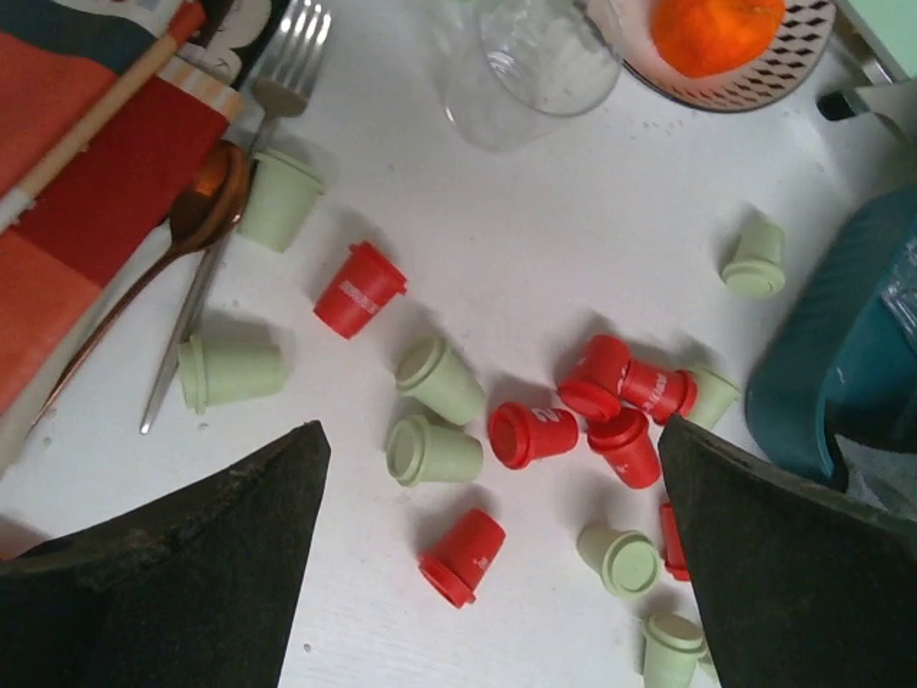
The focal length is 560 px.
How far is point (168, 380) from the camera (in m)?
0.267
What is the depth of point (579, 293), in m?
0.338
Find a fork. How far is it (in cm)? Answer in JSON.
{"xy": [284, 82], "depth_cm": 28.2}
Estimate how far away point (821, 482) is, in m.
0.321
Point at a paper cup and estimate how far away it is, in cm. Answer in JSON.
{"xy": [288, 187], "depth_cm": 26.1}
